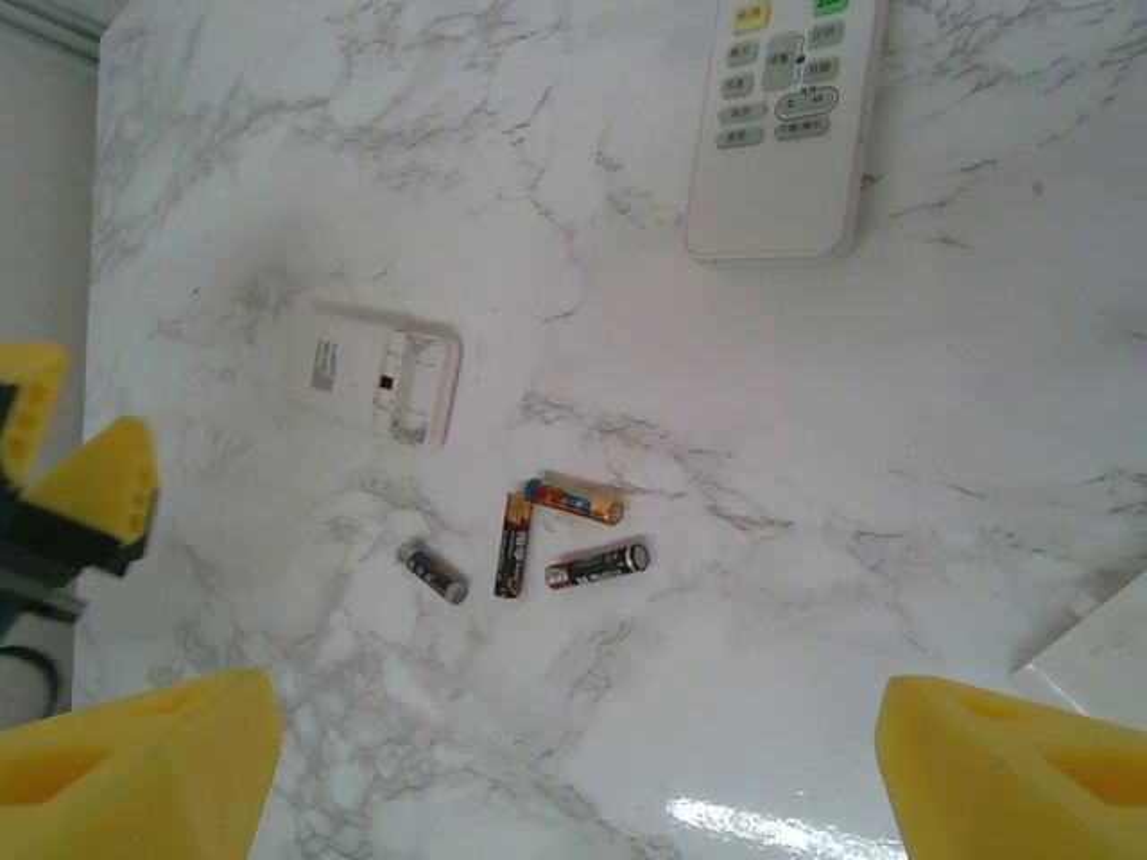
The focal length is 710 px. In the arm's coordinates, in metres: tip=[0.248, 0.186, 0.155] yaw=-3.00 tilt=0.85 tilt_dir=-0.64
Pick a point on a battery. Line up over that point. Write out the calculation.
Battery: at (631, 559)
Where the gripper would land: (890, 611)
Gap right in the image ≈ -0.084 m
Gap up in the image ≈ 0.013 m
Image right, in the arm's axes = (cos(yaw), sin(yaw)) = (cos(-3.00), sin(-3.00)) = (-0.990, -0.141)
Image up, in the arm's axes = (-sin(yaw), cos(yaw)) = (0.141, -0.990)
Move = gap right · image right + gap up · image up = -0.084 · (-0.990, -0.141) + 0.013 · (0.141, -0.990) = (0.085, -0.001) m
Goal = tip + move = (0.248, 0.186) + (0.085, -0.001) = (0.333, 0.185) m
Length of the move = √(0.085² + (-0.001)²) = 0.085 m
Already lined up (within 0.02 m)? 0.085 ≥ 0.02, so no
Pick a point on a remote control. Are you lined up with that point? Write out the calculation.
Remote control: at (778, 162)
Where the gripper would land: (890, 611)
Gap right in the image ≈ -0.020 m
Gap up in the image ≈ 0.135 m
Image right, in the arm's axes = (cos(yaw), sin(yaw)) = (cos(-3.00), sin(-3.00)) = (-0.990, -0.141)
Image up, in the arm's axes = (-sin(yaw), cos(yaw)) = (0.141, -0.990)
Move = gap right · image right + gap up · image up = -0.020 · (-0.990, -0.141) + 0.135 · (0.141, -0.990) = (0.039, -0.131) m
Goal = tip + move = (0.248, 0.186) + (0.039, -0.131) = (0.287, 0.055) m
Length of the move = √(0.039² + (-0.131)²) = 0.137 m
Lined up (within 0.02 m)? 0.137 ≥ 0.02, so no
